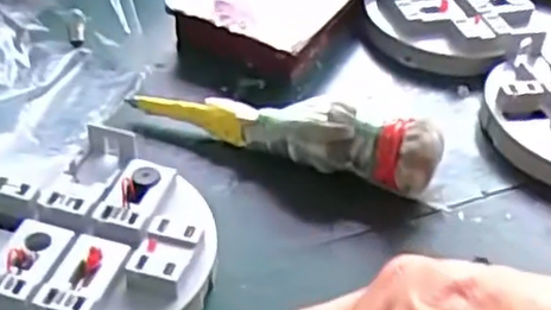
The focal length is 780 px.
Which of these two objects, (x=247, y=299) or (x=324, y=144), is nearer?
(x=247, y=299)

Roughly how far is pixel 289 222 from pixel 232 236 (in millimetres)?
29

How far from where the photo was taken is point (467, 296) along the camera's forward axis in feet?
0.66

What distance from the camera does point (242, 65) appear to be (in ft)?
1.41

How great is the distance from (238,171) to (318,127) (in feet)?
0.16

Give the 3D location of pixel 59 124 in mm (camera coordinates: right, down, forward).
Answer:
(-103, -15, 372)

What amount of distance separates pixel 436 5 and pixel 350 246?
0.594 feet

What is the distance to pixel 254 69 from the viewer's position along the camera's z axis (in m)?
0.43

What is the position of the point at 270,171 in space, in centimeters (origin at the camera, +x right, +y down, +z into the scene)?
(-0.2, 0.8, 37.0)

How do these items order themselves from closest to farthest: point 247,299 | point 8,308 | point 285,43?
point 8,308, point 247,299, point 285,43

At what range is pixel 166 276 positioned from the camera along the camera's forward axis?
0.954 feet

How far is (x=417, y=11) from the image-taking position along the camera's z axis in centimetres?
44.9

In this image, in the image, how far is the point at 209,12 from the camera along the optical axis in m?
0.43

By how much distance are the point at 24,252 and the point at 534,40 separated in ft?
0.96

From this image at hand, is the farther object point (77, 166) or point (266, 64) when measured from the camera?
point (266, 64)

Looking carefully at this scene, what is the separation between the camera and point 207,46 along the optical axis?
16.76 inches

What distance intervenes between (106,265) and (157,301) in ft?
0.08

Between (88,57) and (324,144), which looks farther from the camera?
(88,57)

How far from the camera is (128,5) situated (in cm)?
43.6

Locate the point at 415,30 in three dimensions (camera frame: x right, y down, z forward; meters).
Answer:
(0.080, -0.071, 0.439)

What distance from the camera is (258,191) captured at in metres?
0.36

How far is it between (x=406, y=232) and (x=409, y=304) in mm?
144

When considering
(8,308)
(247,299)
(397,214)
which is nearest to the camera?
(8,308)
